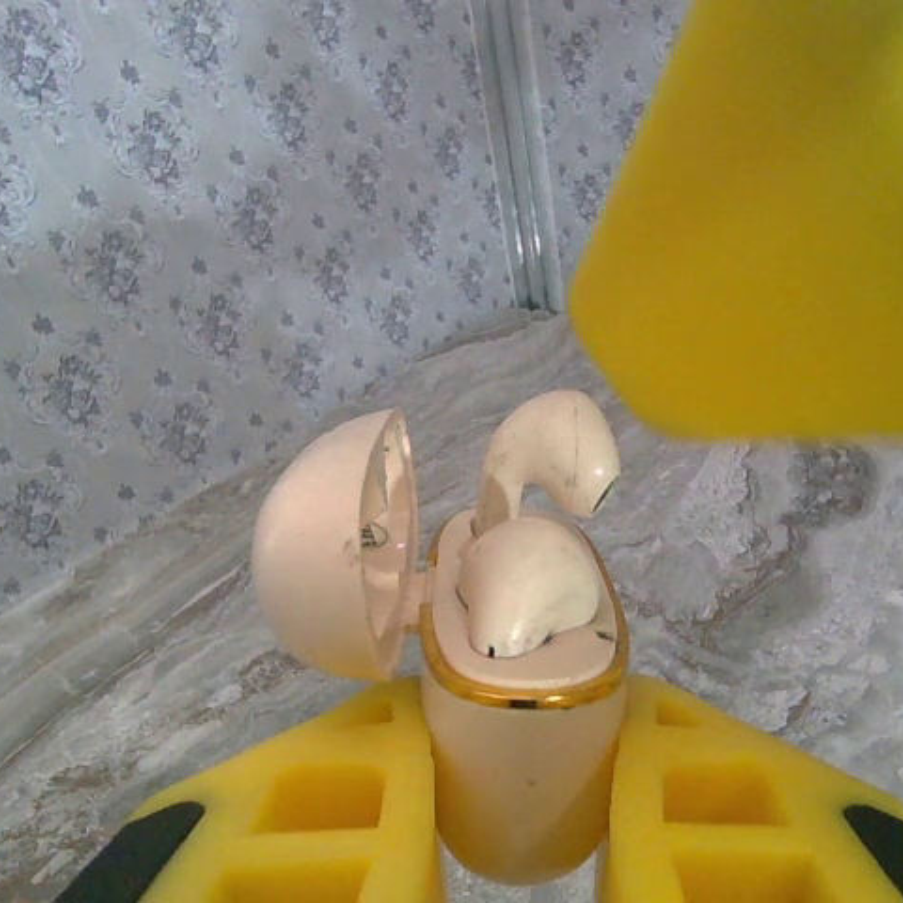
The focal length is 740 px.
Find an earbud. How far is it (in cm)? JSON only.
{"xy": [527, 574], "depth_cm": 7.4}
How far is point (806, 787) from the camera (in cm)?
6.4
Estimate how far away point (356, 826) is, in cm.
6.9
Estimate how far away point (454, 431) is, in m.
0.569
